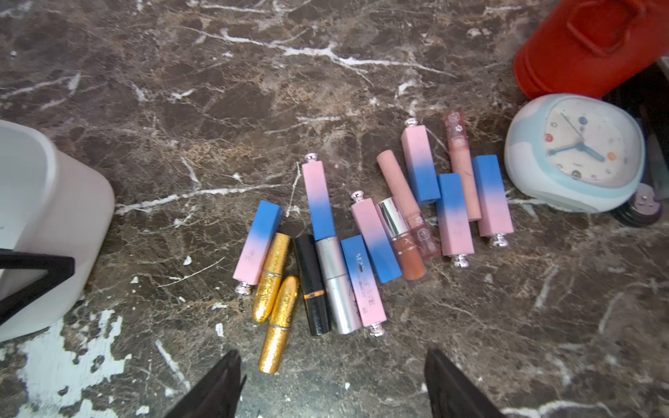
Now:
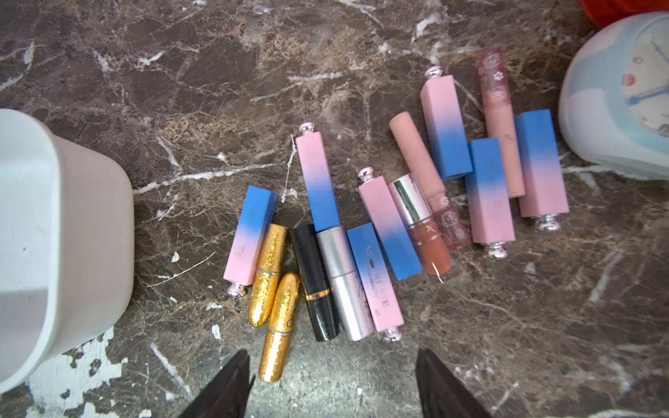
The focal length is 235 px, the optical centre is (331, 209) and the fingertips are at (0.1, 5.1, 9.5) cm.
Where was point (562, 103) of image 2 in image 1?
[506, 151]
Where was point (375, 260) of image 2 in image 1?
[364, 266]
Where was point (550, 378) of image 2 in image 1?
[507, 372]
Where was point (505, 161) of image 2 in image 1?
[465, 191]
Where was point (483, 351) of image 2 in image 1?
[453, 349]
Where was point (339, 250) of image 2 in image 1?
[334, 256]
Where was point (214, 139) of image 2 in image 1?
[232, 162]
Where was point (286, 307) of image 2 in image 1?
[287, 304]
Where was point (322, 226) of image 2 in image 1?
[321, 236]
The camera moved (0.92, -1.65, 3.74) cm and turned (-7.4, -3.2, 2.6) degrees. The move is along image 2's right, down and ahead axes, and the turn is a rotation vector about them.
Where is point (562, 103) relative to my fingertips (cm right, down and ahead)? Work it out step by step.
Same point in image 1: (506, 151)
Lens distortion: small
With the camera's turn undone = (506, 151) rotated by (7.4, 3.2, -2.6) degrees = (532, 105)
Shift in x = 532 - 562 = -30 px
Pixels from centre = 532 - 331 = 201 px
Depth = (focal length · move right - pixels from centre · move ahead) / shift = (235 · 0.92 - 201 · 3.74) / (-30) = (216.2 - 751.74) / (-30) = -535.54 / (-30) = 17.9 cm
Right of the camera ≈ 17.7 cm
Down from the camera ≈ -7.6 cm
Offset = (right, down, depth) - fingertips = (17.7, -7.6, 17.9) - (0.1, 5.1, 9.5) = (17.6, -12.7, 8.4) cm
Between the fingers? no
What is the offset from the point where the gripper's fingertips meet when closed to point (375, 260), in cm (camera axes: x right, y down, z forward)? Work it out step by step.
Same point in image 1: (364, 266)
Lens distortion: small
With the camera's turn undone = (364, 266) rotated by (7.4, 3.2, -2.6) degrees = (378, 233)
Shift in y = 233 - 260 = -27 px
Pixels from centre = 233 - 209 = 24 px
Depth = (focal length · move down - pixels from centre · move ahead) / shift = (235 · (-1.65) - 24 · 3.74) / (-27) = (-387.75 - 89.76) / (-27) = -477.51 / (-27) = 17.7 cm
Right of the camera ≈ 3.3 cm
Down from the camera ≈ 3.6 cm
Offset = (right, down, depth) - fingertips = (3.3, 3.6, 17.7) - (0.1, 5.1, 9.5) = (3.2, -1.5, 8.2) cm
Between the fingers? no
